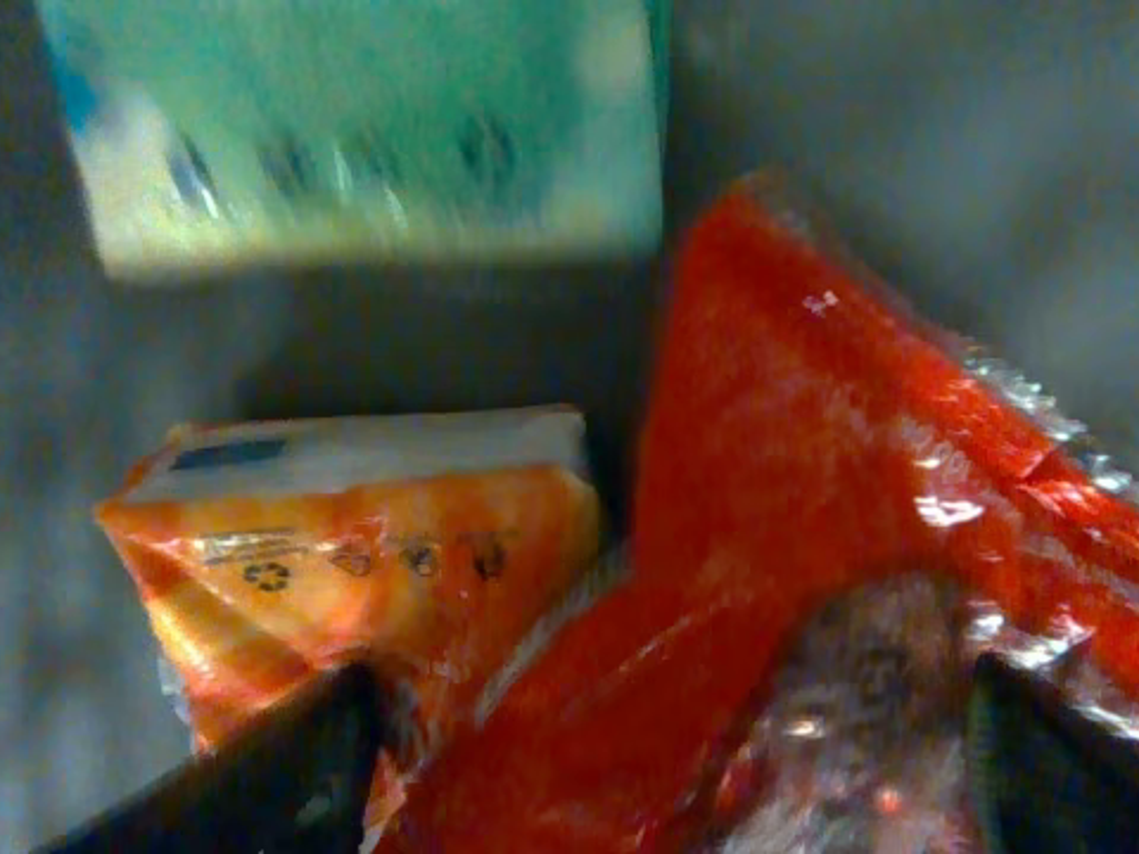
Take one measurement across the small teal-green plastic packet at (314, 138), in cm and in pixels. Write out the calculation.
True span ≈ 5.2 cm
Endpoints: (70, 138), (660, 138)
Span in pixels = 660 - 70 = 590 px
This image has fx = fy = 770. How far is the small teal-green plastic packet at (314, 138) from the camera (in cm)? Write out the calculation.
Depth = focal length × true span / span in pixels = 770 × 5.2 / 590 = 6.8 cm
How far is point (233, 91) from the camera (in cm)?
6.6
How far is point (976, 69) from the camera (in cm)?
9.1
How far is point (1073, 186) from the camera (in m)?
0.096
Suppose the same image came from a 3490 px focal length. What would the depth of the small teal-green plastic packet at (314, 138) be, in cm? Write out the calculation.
Depth = focal length × true span / span in pixels = 3490 × 5.2 / 590 = 30.8 cm
